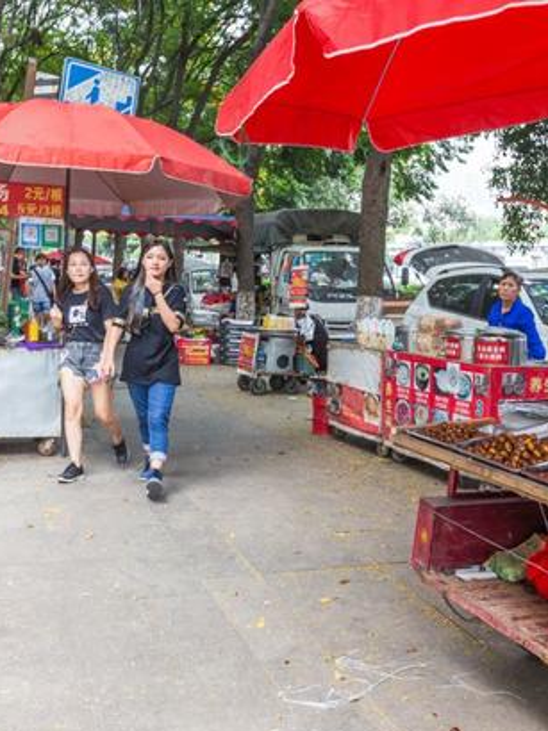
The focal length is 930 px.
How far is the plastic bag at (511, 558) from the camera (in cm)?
430.1
